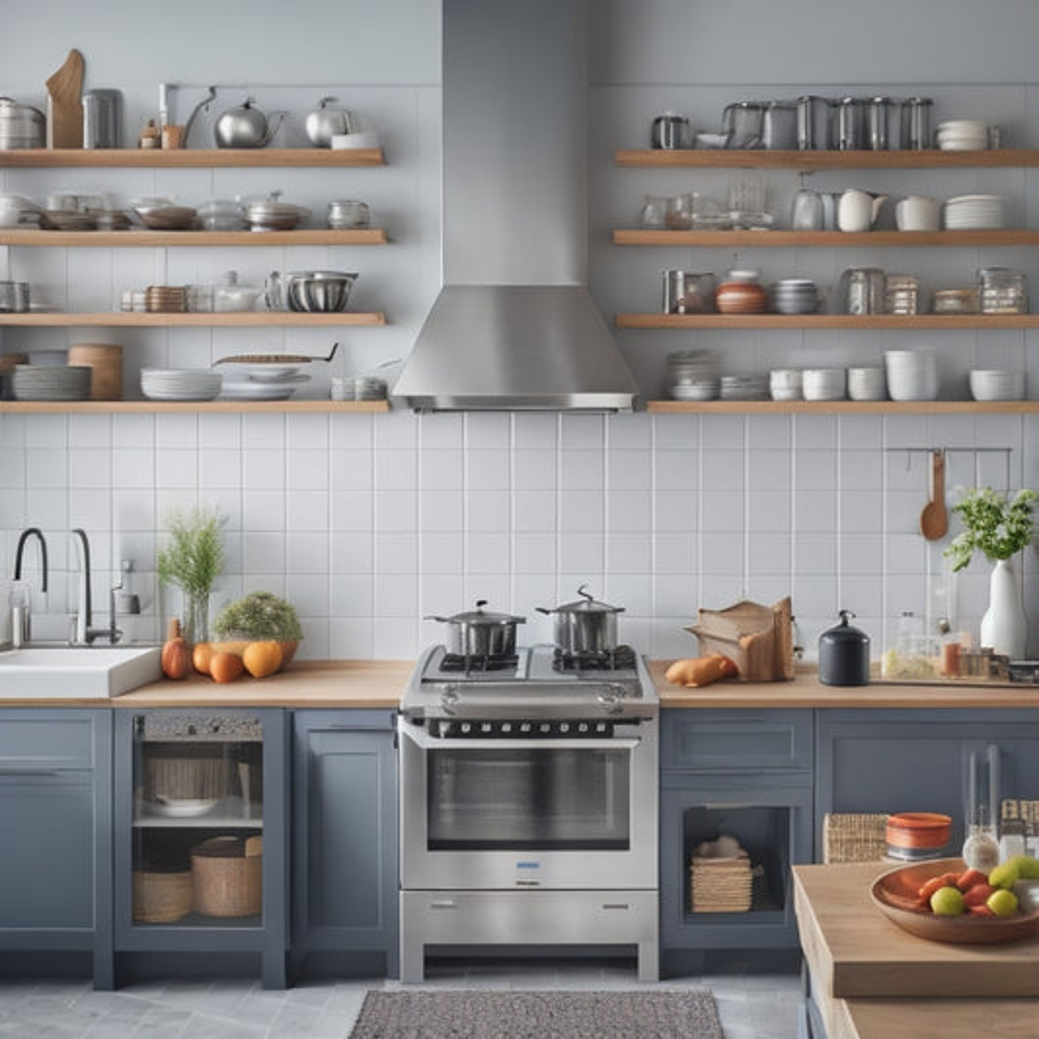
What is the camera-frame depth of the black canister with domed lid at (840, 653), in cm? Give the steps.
Edges: (844, 610), (844, 687)
Actual span parallel to the image plane ~ 24.4 cm
Apparent span = 687 - 610 = 77 px
Focal length ~ 1490 px
Distance from the camera = focal length * actual span / apparent span = 1490 * 24.4 / 77 = 472.2 cm
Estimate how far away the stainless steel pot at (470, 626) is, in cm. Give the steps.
Edges: (425, 618), (524, 624)
Actual span parallel to the image plane ~ 32.0 cm
Apparent span = sqrt((524 - 425)**2 + (624 - 618)**2) = 99 px
Distance from the camera = focal length * actual span / apparent span = 1490 * 32.0 / 99 = 481.6 cm
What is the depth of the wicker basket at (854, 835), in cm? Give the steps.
Edges: (822, 838), (885, 838)
Actual span parallel to the image plane ~ 15.1 cm
Apparent span = 885 - 822 = 63 px
Distance from the camera = focal length * actual span / apparent span = 1490 * 15.1 / 63 = 357.1 cm
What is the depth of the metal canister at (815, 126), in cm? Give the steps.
Edges: (813, 95), (813, 150)
Actual span parallel to the image plane ~ 18.8 cm
Apparent span = 150 - 95 = 55 px
Distance from the camera = focal length * actual span / apparent span = 1490 * 18.8 / 55 = 509.3 cm
